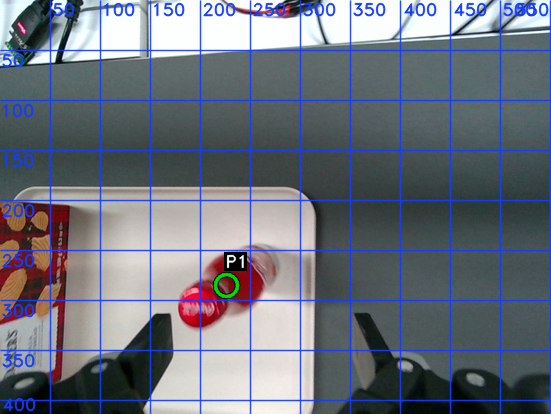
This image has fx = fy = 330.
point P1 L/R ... left
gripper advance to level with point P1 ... 2.9 inches
